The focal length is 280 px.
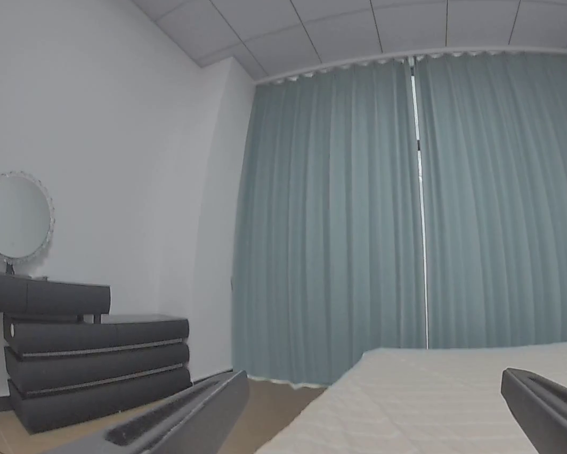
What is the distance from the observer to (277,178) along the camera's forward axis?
2.524 m

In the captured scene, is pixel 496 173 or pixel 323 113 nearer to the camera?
pixel 496 173

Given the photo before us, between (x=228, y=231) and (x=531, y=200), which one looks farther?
(x=228, y=231)

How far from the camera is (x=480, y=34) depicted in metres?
1.712

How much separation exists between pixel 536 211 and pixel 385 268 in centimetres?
121.5

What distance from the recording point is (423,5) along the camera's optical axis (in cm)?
164.3

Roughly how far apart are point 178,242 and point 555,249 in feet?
9.409

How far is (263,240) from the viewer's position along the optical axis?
2.440m

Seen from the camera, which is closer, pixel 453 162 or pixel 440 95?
pixel 453 162

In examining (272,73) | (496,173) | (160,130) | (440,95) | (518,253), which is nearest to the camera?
(518,253)

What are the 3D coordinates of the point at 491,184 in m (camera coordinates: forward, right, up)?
(1.611, 1.479, 0.338)

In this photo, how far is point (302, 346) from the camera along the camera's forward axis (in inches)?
81.03

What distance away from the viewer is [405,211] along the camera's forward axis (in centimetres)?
189.3

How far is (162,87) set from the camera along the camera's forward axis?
237.8 centimetres

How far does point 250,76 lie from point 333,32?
106.6 cm

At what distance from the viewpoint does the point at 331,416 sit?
65.7cm

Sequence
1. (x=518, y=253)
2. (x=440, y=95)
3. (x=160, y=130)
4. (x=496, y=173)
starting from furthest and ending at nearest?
(x=160, y=130)
(x=440, y=95)
(x=496, y=173)
(x=518, y=253)

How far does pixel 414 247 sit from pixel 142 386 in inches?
80.82

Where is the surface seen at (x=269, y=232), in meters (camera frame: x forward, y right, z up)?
(2.426, -0.118, -0.043)

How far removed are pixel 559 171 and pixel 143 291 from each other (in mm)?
3337

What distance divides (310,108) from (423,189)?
1354mm

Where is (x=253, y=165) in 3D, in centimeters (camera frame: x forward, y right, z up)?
(270.0, -29.9, 58.4)

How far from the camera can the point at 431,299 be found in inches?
65.38
